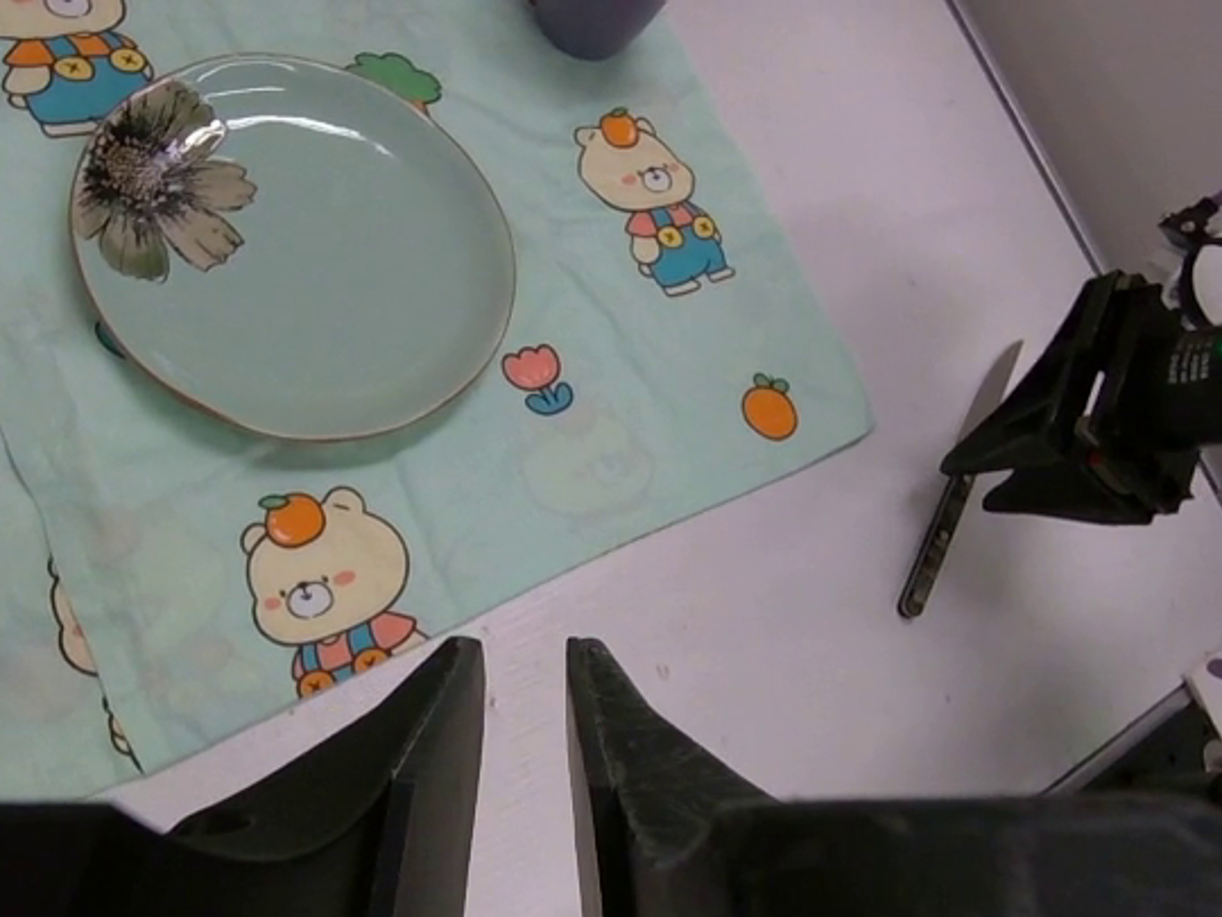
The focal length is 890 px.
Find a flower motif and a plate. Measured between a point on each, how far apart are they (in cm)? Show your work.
Flower motif: at (152, 186), depth ≈ 39.6 cm
Plate: at (293, 247), depth ≈ 41.7 cm
Offset in the image plane ≈ 6.1 cm
Depth offset = 41.7 - 39.6 = 2.1 cm
Straight-line distance = √(offset in the image plane² + depth offset²) = √(6.1² + 2.1²) = 6.5 cm
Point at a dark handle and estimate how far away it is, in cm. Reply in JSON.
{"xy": [958, 492], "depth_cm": 53.0}
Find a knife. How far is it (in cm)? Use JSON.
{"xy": [933, 553], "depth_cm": 51.1}
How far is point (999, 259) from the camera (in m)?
0.608
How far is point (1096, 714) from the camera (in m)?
0.530
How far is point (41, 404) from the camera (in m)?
0.362
